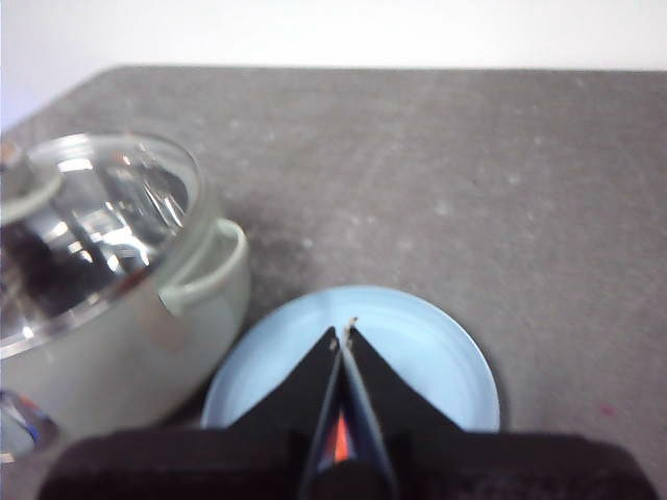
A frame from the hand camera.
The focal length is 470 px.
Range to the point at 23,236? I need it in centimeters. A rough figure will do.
39 cm
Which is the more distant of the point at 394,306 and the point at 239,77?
the point at 239,77
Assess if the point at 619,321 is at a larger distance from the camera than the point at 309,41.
no
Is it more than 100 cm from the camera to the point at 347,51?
no
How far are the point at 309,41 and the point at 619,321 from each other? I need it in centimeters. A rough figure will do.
64 cm
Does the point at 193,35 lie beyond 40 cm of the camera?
yes
